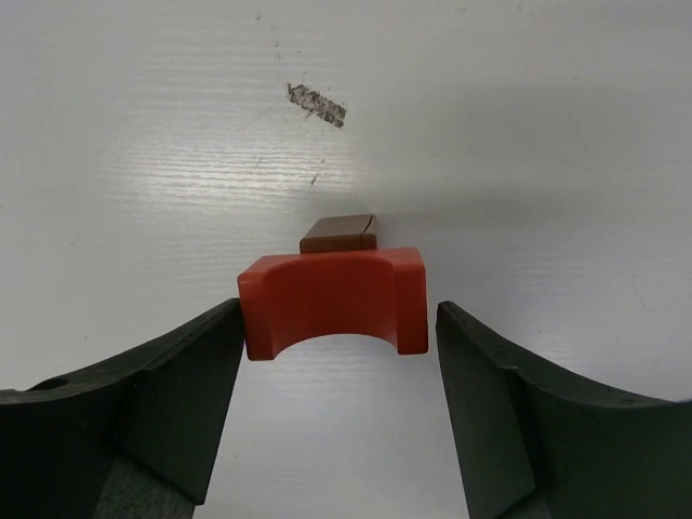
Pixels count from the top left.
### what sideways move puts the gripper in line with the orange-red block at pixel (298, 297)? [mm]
13 millimeters left

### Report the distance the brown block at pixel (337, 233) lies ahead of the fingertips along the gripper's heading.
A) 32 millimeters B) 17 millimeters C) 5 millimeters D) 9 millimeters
A) 32 millimeters

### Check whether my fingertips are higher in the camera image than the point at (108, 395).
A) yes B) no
A) yes

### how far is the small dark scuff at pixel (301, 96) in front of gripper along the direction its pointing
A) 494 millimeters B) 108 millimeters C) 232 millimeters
B) 108 millimeters

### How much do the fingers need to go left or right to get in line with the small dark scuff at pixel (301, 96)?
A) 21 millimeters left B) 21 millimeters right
A) 21 millimeters left

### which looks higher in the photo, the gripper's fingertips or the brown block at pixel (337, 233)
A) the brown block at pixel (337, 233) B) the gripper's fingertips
A) the brown block at pixel (337, 233)

